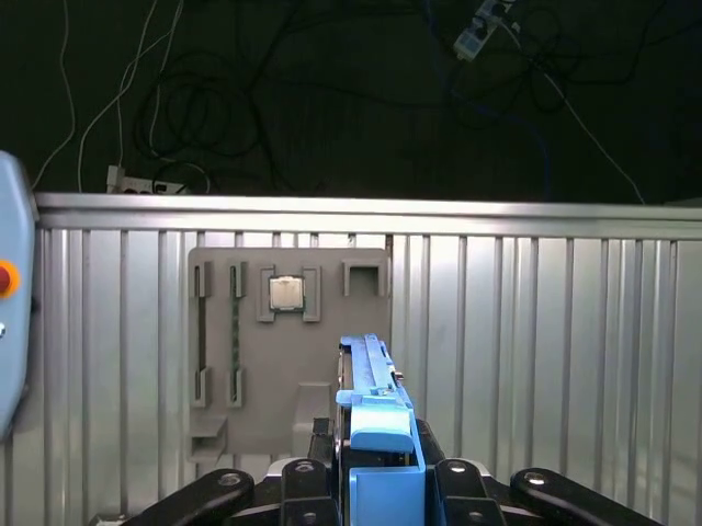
Input: in camera coordinates (x right, y down, z forward), what is the position of the processor chip? use cm.
Output: [-6.4, 2.4, 43.9]
Input: Roughly where is the disk relative to the camera, in cm? Use x right, y down, z forward for the axes and give x, y, z.
Output: [0.8, 4.3, 13.5]
